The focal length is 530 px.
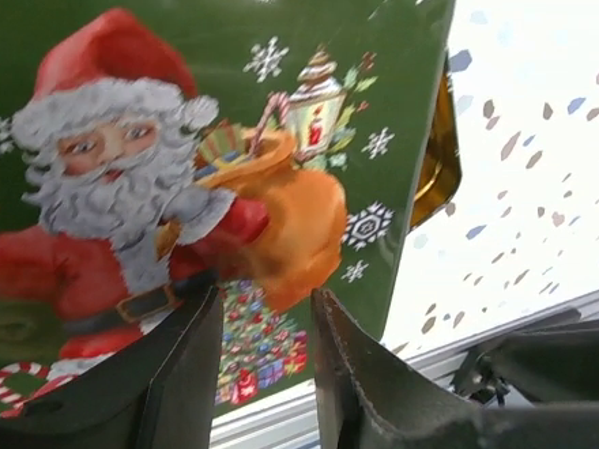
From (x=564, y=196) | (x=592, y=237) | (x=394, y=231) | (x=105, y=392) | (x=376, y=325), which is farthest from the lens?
(x=592, y=237)

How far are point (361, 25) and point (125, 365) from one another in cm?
8.1

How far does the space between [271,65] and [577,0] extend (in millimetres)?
242

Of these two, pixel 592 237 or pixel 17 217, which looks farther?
pixel 592 237

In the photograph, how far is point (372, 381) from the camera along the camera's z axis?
82 millimetres

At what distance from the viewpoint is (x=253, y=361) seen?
177 mm

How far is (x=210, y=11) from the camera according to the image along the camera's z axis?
0.305 feet

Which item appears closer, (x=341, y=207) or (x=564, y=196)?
(x=341, y=207)

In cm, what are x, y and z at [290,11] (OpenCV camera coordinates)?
(-0.2, -4.1, 10.1)

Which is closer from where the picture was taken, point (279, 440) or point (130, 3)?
point (130, 3)

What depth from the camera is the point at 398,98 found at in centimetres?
13.2

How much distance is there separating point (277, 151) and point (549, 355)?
0.358ft

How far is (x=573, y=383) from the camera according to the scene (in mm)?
169

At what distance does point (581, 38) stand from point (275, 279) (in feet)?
0.824

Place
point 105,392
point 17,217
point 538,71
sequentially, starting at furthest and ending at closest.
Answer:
point 538,71 → point 17,217 → point 105,392

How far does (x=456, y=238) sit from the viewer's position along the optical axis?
13.86 inches

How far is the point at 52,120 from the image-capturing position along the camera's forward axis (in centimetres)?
9.1

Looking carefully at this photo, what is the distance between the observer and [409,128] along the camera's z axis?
0.142 metres

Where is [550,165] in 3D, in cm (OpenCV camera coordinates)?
(17.4, -4.1, 36.8)

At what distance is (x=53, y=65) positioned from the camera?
0.085 m

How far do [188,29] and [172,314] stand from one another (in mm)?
60

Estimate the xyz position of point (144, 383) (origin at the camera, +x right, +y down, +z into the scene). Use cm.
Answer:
(-2.4, 2.4, 8.1)
